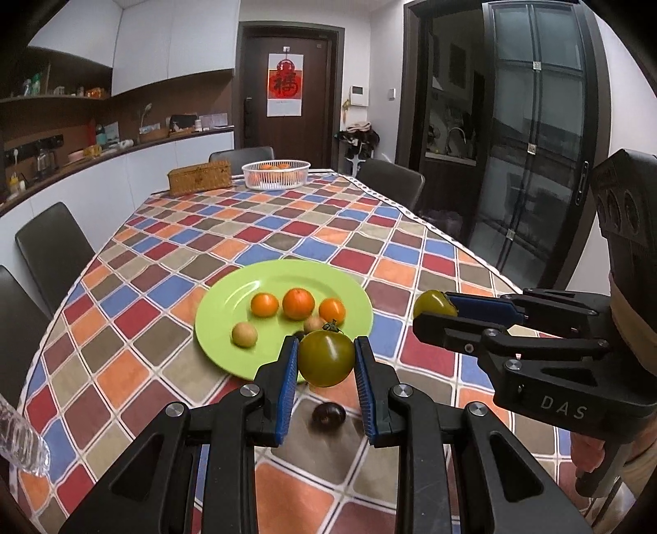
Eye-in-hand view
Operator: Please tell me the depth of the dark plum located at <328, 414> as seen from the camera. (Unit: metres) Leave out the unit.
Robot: 0.189
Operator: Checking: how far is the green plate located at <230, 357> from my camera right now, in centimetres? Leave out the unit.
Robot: 23.7
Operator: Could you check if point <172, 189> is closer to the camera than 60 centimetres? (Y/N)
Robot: N.
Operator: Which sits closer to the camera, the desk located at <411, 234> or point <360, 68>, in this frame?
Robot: desk located at <411, 234>
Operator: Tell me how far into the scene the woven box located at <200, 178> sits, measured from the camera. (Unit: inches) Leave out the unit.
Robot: 31.8
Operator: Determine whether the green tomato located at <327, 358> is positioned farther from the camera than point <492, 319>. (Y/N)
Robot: N.
